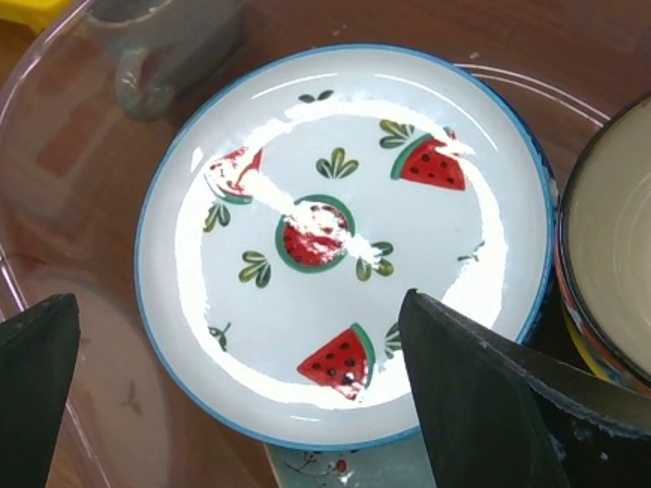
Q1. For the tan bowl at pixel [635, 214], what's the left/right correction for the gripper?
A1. Right by 15.5cm.

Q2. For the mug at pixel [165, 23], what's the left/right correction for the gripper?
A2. Left by 3.9cm.

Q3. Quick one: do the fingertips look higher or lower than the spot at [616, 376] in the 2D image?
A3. Higher.

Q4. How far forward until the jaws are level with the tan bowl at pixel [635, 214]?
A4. 7.0cm.

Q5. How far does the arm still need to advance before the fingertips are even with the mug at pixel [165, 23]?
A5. 19.8cm.

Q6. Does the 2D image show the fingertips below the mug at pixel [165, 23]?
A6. Yes.

